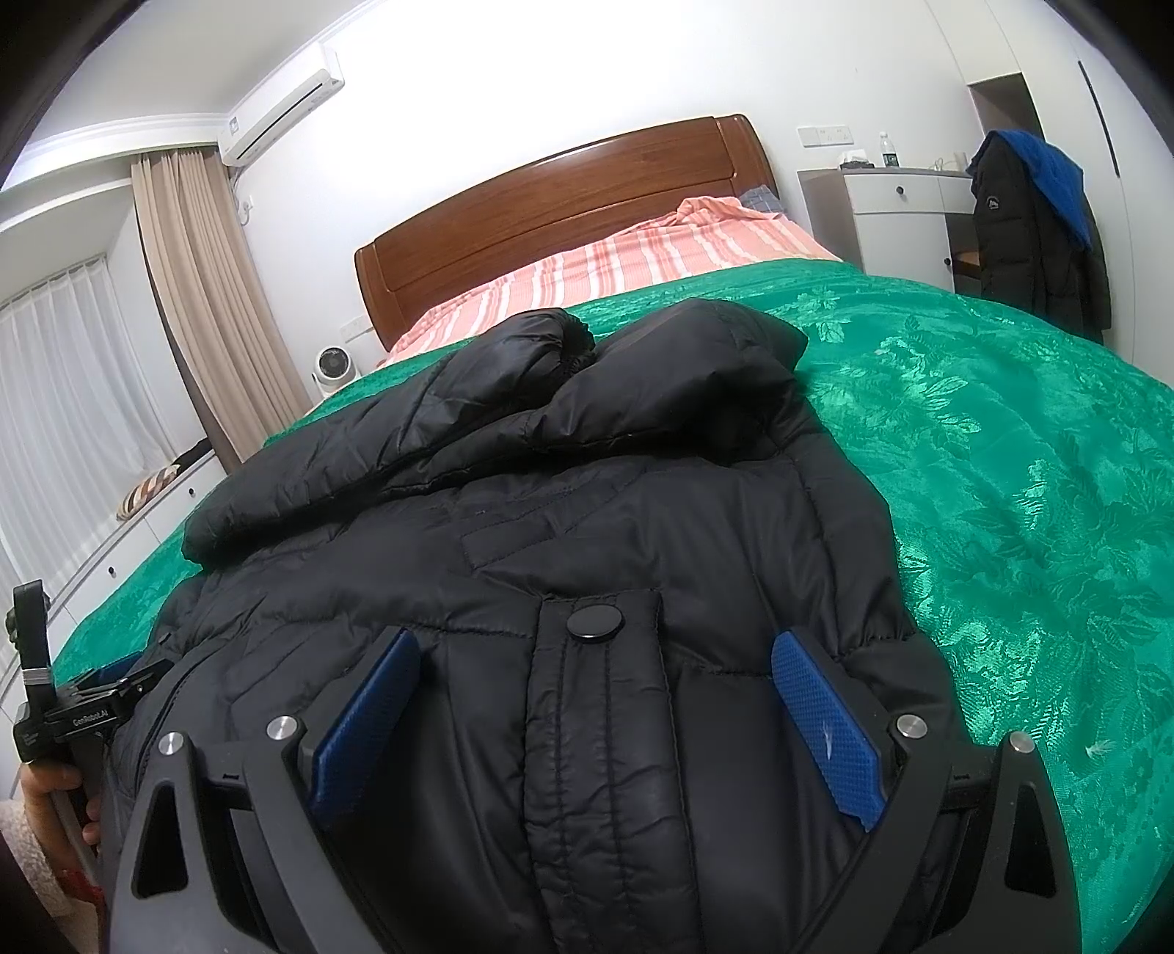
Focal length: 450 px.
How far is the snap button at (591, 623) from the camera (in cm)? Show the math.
Actual size ~ 1.5 cm
Opposite edges: (567, 629), (623, 616)
Size in pixels = sqrt((623 - 567)**2 + (629 - 616)**2) = 57 px
Depth = focal length * actual size / size in pixels = 450 * 1.5 / 57 = 11.8 cm
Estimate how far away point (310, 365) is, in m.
2.186
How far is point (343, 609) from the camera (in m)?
0.147
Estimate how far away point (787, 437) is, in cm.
18.6
